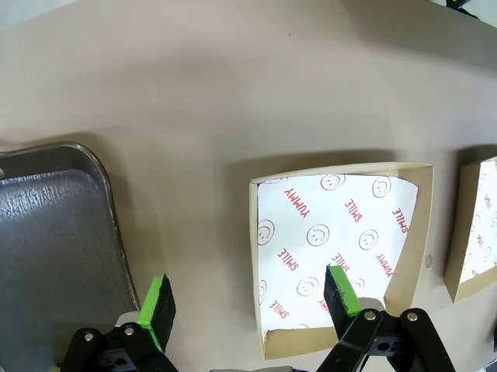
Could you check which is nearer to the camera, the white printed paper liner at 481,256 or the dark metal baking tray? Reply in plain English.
The dark metal baking tray sits closer.

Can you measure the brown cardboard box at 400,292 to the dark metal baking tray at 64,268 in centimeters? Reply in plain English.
Looks like 27.9 cm.

